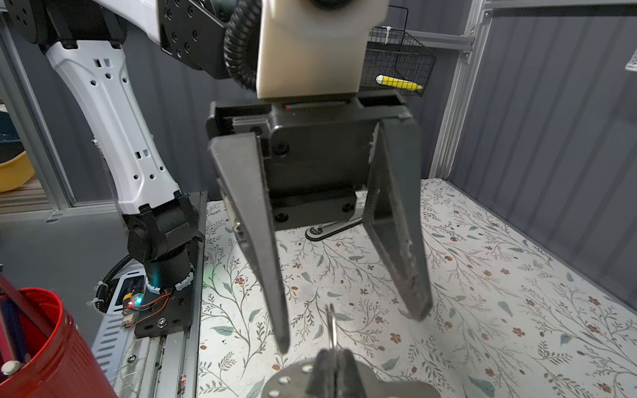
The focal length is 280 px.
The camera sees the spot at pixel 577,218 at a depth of 571 mm.
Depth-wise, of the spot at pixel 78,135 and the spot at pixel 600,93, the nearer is the spot at pixel 600,93.
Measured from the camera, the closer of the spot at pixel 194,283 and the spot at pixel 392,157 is the spot at pixel 392,157.
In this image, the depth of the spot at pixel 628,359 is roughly 387 mm.
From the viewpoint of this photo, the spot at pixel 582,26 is 536 mm away.
